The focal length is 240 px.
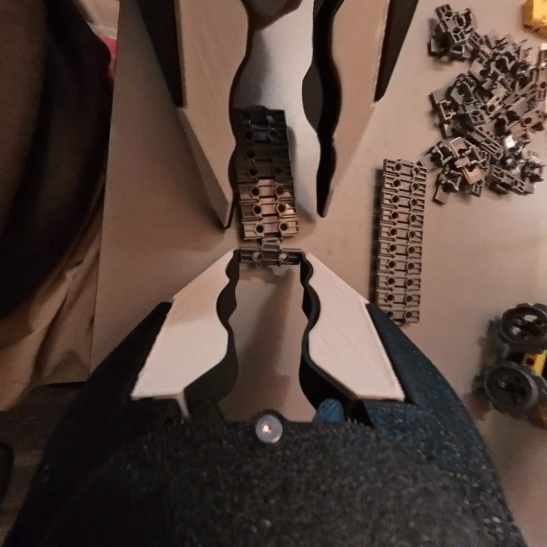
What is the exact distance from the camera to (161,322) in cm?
8.4

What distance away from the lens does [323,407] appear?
59 millimetres

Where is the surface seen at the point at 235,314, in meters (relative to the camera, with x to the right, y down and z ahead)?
(-0.025, 0.027, 0.156)

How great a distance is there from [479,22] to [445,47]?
2.20 inches

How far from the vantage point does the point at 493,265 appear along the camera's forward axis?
20.7 cm

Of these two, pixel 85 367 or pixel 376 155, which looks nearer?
pixel 376 155

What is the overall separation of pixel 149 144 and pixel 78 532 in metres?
0.17

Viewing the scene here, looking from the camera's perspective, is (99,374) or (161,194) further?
(161,194)

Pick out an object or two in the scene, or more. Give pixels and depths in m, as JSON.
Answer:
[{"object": "single grey track link", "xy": [268, 257], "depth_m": 0.149}]

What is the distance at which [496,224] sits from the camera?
8.22 inches

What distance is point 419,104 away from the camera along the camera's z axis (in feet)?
0.64

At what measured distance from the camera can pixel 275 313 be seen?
162mm

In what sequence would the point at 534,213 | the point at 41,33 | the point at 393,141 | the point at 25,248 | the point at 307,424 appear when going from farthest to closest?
the point at 534,213 > the point at 393,141 > the point at 25,248 > the point at 41,33 > the point at 307,424

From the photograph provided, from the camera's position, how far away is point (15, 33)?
115 millimetres

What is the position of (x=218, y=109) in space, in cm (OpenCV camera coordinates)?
(-2.3, -6.8, 10.1)

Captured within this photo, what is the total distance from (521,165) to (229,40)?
0.874 feet

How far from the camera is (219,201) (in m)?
0.13

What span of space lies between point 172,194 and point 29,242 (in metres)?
0.10
